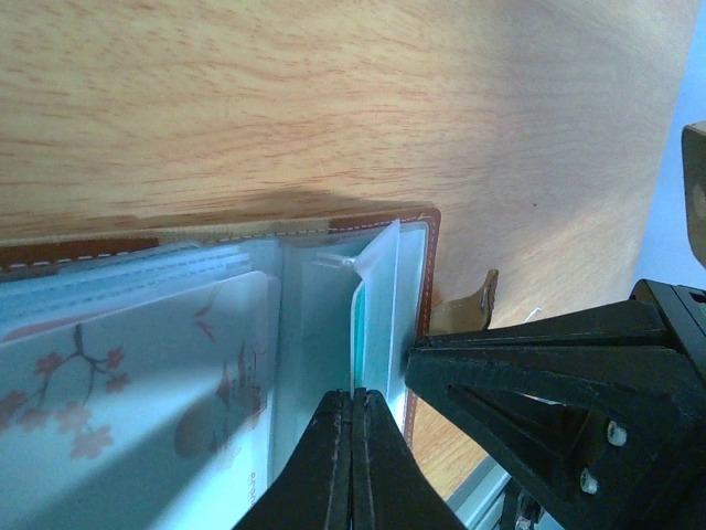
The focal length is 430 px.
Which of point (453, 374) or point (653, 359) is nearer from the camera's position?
point (653, 359)

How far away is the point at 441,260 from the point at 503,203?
0.053 metres

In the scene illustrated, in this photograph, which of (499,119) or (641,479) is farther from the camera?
(499,119)

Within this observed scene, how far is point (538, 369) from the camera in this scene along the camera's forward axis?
0.403 feet

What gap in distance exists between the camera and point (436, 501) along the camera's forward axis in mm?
54

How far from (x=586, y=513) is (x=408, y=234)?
0.326 ft

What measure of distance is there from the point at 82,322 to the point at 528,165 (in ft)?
0.657

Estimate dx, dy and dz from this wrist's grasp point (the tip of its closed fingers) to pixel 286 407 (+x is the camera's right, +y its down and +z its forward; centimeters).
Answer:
(-1.6, 0.2, 0.9)

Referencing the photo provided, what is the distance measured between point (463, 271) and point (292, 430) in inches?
4.23

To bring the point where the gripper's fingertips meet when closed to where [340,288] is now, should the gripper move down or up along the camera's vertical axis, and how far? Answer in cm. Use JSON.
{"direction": "up", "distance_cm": 2.8}

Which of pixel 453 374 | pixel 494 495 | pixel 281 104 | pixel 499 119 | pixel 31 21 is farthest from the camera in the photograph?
pixel 494 495

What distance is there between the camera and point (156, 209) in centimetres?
8.2

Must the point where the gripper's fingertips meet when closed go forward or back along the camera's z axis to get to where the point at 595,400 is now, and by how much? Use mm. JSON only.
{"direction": "forward", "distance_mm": 18}

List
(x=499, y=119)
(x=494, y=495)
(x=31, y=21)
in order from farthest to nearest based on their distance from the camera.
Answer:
(x=494, y=495)
(x=499, y=119)
(x=31, y=21)

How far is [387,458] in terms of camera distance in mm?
64

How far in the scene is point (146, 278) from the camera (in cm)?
7.6

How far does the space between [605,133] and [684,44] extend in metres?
0.246

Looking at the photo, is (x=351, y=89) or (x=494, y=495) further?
(x=494, y=495)

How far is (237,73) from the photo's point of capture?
8.8 cm

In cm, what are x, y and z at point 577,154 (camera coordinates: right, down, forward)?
(13.8, -6.5, 26.0)

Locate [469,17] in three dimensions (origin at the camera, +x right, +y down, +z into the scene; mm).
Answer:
(40, -82, 144)

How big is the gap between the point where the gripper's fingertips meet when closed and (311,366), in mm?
15

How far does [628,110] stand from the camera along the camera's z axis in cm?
32.8

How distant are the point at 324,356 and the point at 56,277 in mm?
57

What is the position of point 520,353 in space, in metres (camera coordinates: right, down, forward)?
(0.052, 0.028, 0.132)

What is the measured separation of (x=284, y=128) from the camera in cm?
9.9

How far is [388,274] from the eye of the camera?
0.391 feet
